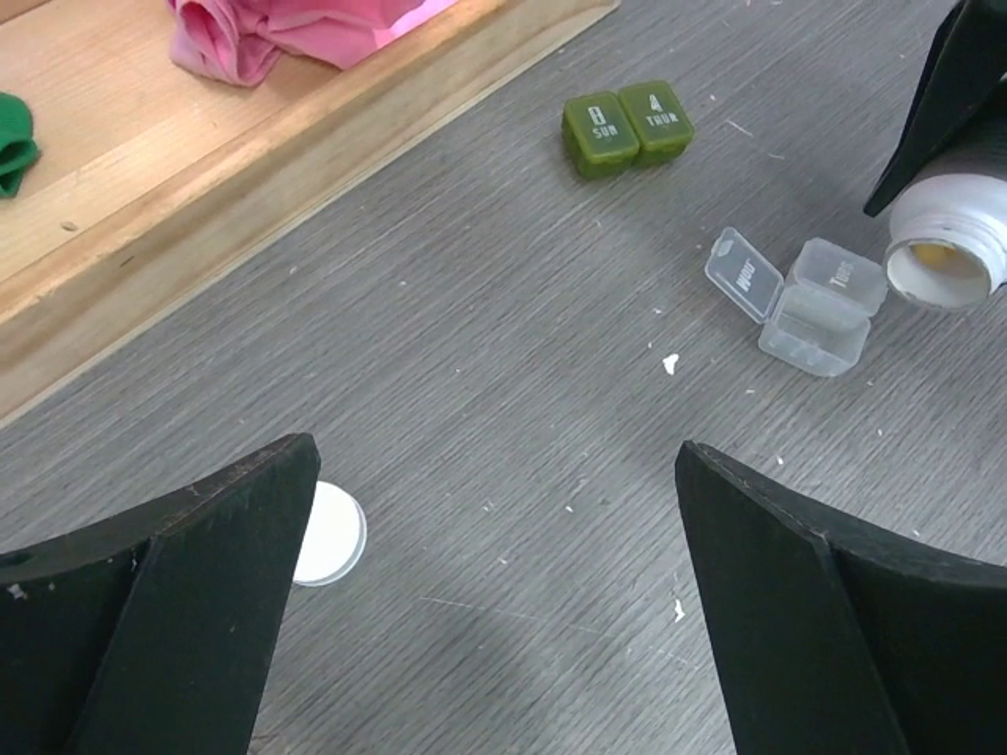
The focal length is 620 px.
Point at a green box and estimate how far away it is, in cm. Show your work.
Position in the image: (600, 137)
Opposite edges: (579, 97), (617, 173)
Size in the image = √((617 − 579)² + (173 − 97)²) = 85 px
Physical size ≈ 4.2 cm
Depth = focal length × physical size / size in the image = 620 × 4.2 / 85 = 30.6 cm
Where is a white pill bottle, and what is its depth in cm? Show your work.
Position in the image: (946, 258)
Opposite edges: (945, 151), (945, 309)
Size in the image = 309 − 151 = 158 px
Physical size ≈ 5.6 cm
Depth = focal length × physical size / size in the image = 620 × 5.6 / 158 = 22.0 cm
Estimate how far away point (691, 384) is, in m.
0.278
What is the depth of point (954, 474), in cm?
26.5
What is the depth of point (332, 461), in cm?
26.0
